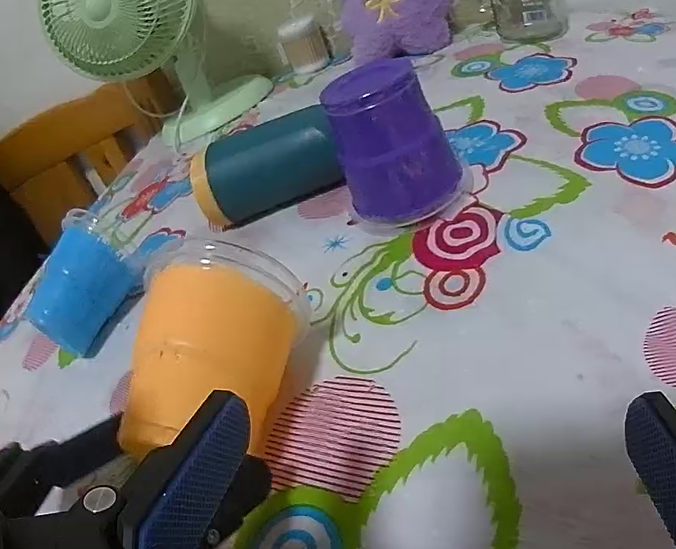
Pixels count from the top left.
Between pixel [472, 227] and pixel [218, 96], the one closer to the camera is pixel [472, 227].
Between pixel [642, 102] and pixel [525, 98], the one closer to the camera is pixel [642, 102].
Between pixel [326, 233] and pixel [84, 74], the one closer to the camera is pixel [326, 233].
The Euclidean distance from pixel [218, 96] to pixel [326, 233] measures 0.438 m.
